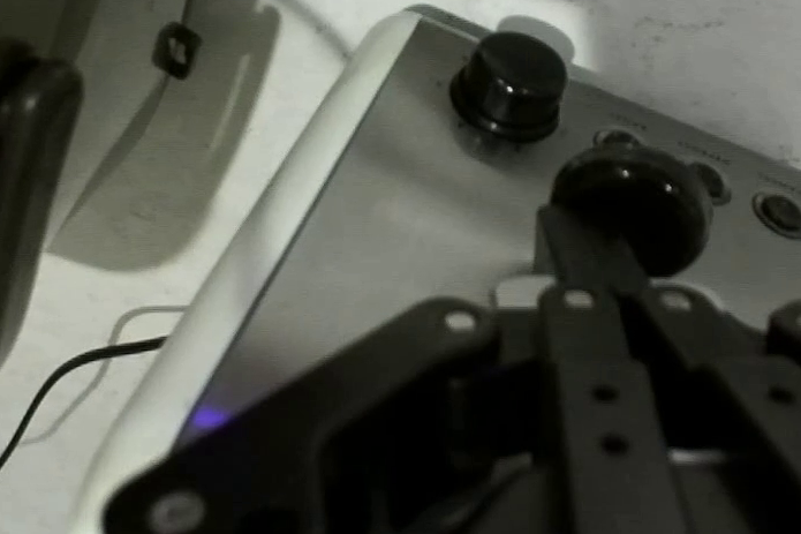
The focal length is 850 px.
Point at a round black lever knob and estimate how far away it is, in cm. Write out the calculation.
Pixel: (660, 205)
Edge pixels: (580, 154), (705, 246)
Span in the image = sqrt((705 - 580)^2 + (246 - 154)^2) = 155 px
Physical span: about 3.0 cm
Depth = focal length * physical span / span in the image = 850 * 3.0 / 155 = 16.5 cm
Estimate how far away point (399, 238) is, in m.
0.185
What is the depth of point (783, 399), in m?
0.096
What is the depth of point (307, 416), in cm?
10.0
